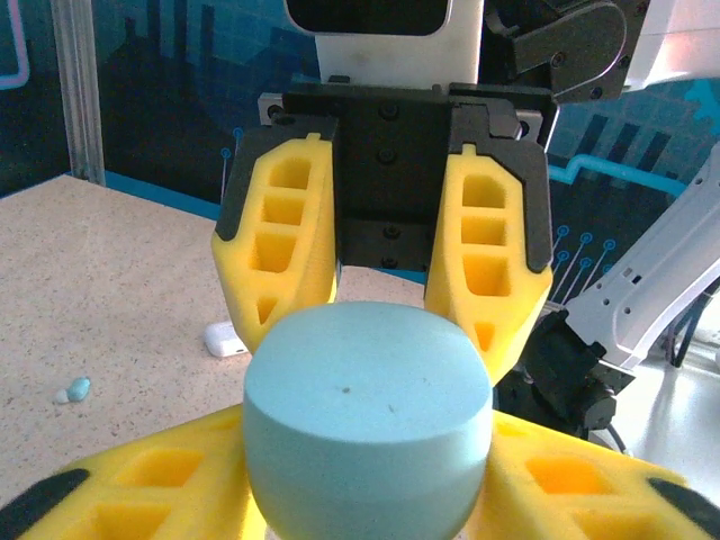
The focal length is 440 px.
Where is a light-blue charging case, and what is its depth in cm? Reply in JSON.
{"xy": [366, 422], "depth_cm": 5.7}
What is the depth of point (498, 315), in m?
0.095
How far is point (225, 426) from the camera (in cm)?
7.8
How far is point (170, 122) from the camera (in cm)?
72.4
